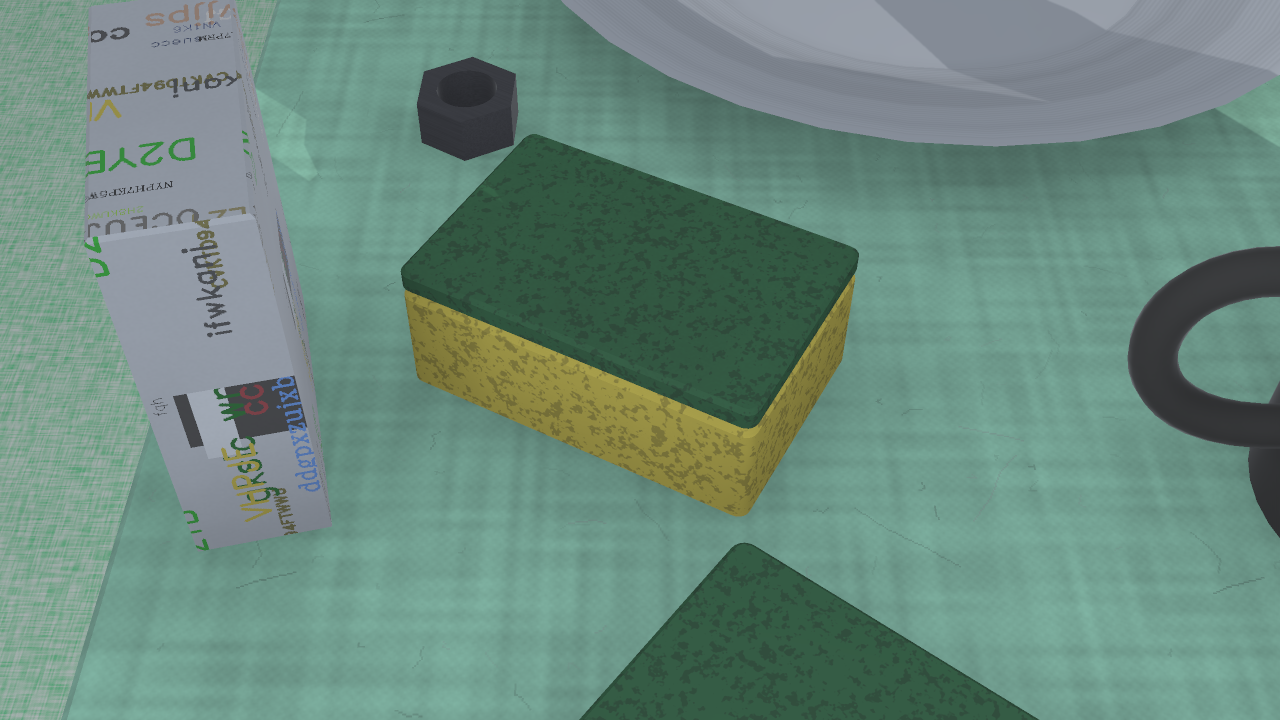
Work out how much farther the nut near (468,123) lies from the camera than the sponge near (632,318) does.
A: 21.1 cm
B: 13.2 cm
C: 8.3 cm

C

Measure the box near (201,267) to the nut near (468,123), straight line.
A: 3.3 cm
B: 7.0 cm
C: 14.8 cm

C

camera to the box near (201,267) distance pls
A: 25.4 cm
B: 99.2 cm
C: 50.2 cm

A

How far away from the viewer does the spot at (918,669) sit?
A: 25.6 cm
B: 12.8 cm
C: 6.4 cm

A

